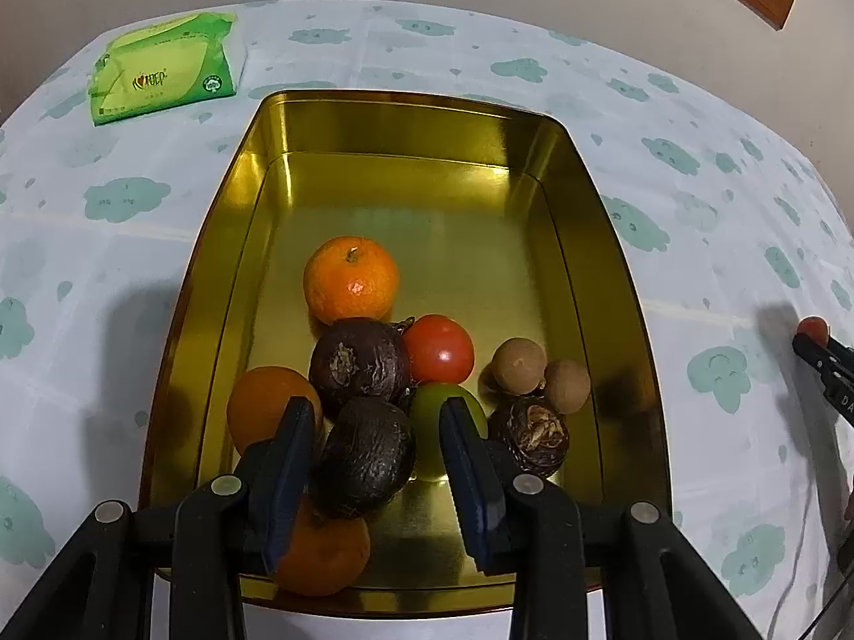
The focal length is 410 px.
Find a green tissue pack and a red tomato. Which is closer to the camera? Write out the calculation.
Green tissue pack: at (185, 59), depth: about 24.2 cm
Red tomato: at (440, 349), depth: about 15.3 cm
Comparison: 15.3 < 24.2
Answer: red tomato
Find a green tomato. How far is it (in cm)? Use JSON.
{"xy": [429, 399], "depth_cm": 13.6}
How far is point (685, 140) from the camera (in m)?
0.315
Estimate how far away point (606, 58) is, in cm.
40.4
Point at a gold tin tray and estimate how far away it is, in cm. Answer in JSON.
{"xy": [484, 204], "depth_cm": 23.0}
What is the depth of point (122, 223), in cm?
21.2
